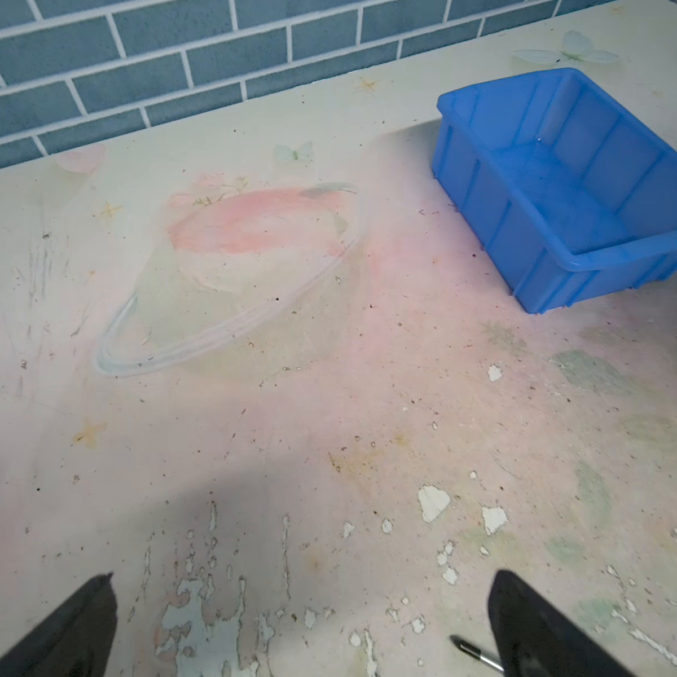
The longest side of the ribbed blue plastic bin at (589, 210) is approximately 19.6 centimetres.
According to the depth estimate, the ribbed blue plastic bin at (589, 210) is 32.8 centimetres from the camera.
